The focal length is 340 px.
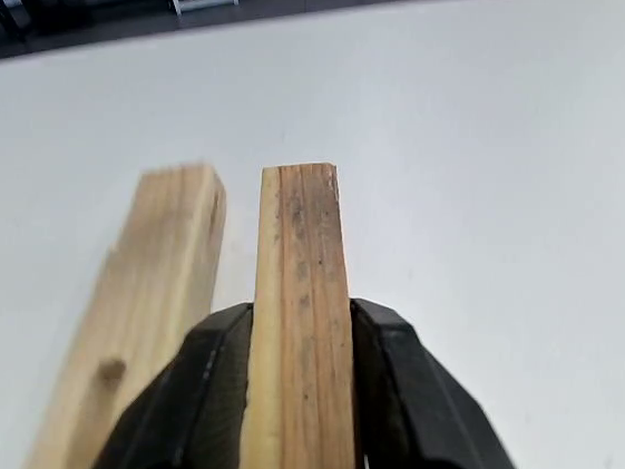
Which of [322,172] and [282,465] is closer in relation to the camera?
[282,465]

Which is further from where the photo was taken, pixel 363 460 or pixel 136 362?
pixel 136 362

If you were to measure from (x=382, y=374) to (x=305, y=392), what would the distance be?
21mm

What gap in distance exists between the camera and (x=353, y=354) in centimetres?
8.4

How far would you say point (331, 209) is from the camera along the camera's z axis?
0.388 ft

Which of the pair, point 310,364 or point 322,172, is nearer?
point 310,364

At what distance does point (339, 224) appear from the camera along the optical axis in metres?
0.113

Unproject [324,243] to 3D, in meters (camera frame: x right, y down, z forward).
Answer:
(0.004, 0.003, 0.109)

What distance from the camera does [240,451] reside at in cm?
7.2

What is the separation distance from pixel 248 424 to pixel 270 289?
3.7cm

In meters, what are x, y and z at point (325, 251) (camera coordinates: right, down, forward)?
(0.004, 0.005, 0.107)

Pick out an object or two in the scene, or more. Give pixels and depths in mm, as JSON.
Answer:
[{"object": "thin pale wooden crossbar", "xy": [299, 228], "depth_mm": 114}]

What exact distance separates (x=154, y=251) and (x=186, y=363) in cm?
7.8

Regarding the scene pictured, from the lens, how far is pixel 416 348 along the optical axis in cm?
6.8

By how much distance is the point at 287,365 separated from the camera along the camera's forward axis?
0.082 meters

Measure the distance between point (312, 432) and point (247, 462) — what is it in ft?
0.051

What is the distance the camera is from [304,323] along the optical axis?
8.9 centimetres

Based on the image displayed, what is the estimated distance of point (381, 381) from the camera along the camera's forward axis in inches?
2.62
